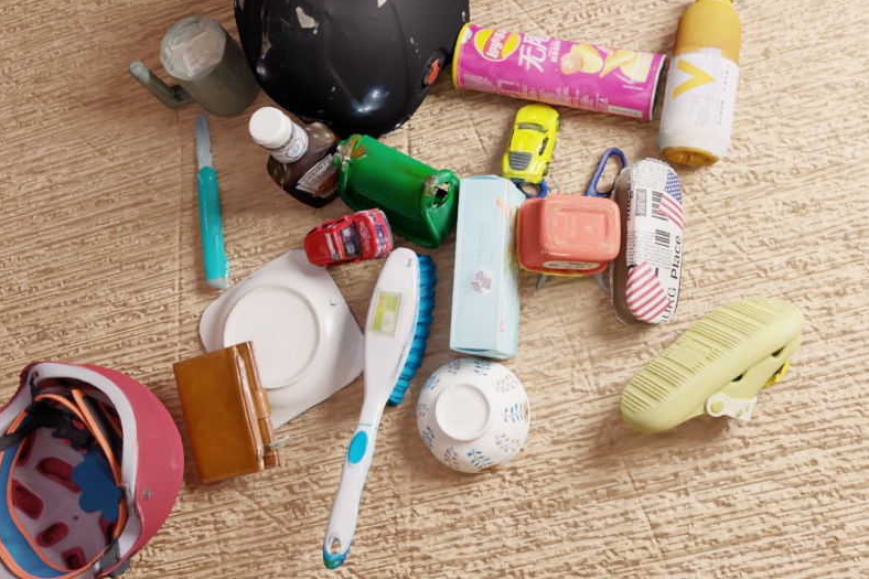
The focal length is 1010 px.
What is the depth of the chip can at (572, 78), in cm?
105.5
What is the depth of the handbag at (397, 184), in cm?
103.9
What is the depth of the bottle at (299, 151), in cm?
103.4
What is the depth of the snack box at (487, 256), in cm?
100.8
